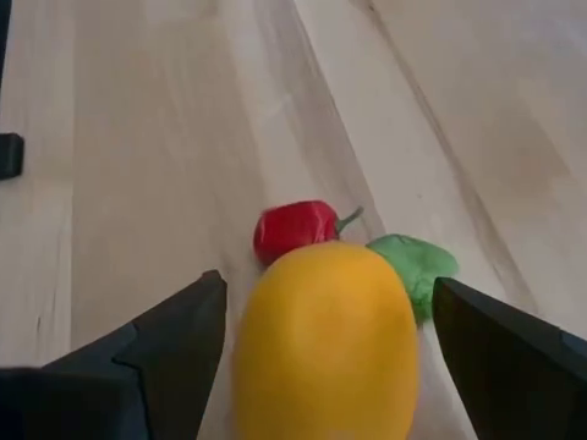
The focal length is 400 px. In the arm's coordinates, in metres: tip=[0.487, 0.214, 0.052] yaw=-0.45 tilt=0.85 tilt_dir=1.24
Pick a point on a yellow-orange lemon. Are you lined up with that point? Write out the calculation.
Yellow-orange lemon: pixel (325, 336)
Going straight down, the gripper lands at: (337, 289)
Error right in the picture: about -0.003 m
Error up in the picture: about -0.014 m
Picture right, in the arm's axes = (cos(yaw), sin(yaw)) = (cos(-0.45), sin(-0.45)) = (0.900, -0.435)
Picture up, in the arm's axes = (-sin(yaw), cos(yaw)) = (0.435, 0.900)
Move = error right * picture right + error up * picture up = -0.003 * (0.900, -0.435) + (-0.014) * (0.435, 0.900) = (-0.009, -0.011) m
New position = tip + move = (0.487, 0.214) + (-0.009, -0.011) = (0.478, 0.203) m
Length of the move = sqrt((-0.009)^2 + (-0.011)^2) = 0.014 m
Lined up (within 0.02 m)? 0.014 < 0.02, so yes
